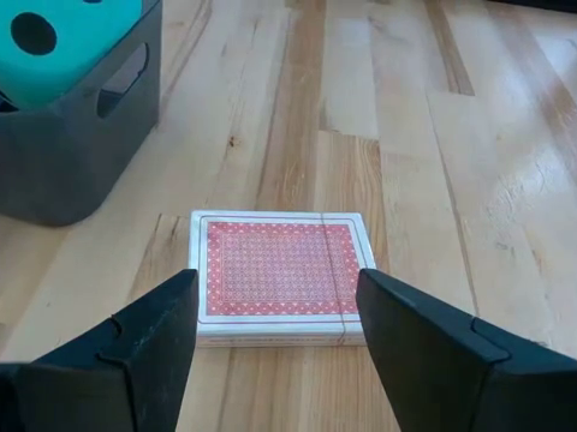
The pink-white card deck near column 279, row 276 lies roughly 7 cm from the fingertips.
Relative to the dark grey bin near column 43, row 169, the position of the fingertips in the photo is lower.
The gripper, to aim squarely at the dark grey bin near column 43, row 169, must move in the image up.
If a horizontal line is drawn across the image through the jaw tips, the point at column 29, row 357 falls below it.
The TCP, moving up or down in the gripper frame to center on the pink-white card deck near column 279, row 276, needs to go 3 cm down.
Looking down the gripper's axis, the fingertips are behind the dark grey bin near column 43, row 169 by 7 cm.
